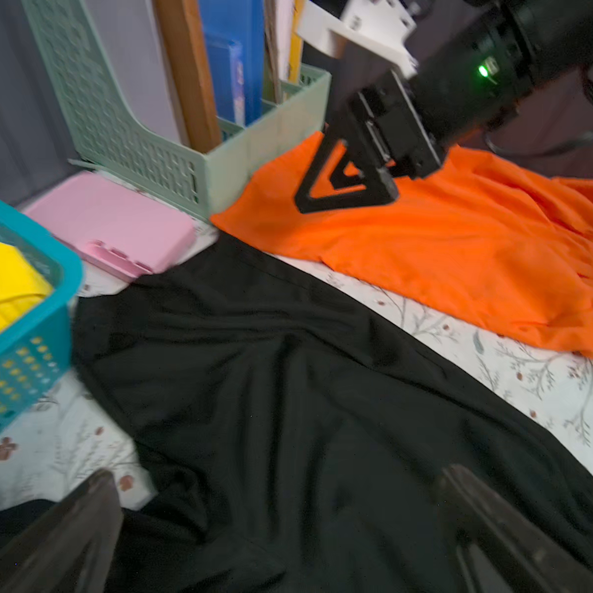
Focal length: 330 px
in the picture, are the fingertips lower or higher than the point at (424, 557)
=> higher
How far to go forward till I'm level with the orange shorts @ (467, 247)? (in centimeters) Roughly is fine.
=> 35
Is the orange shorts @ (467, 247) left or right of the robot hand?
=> right
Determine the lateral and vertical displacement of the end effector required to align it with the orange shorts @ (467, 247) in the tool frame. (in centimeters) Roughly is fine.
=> right: 25, down: 5
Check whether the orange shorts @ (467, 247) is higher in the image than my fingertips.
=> yes
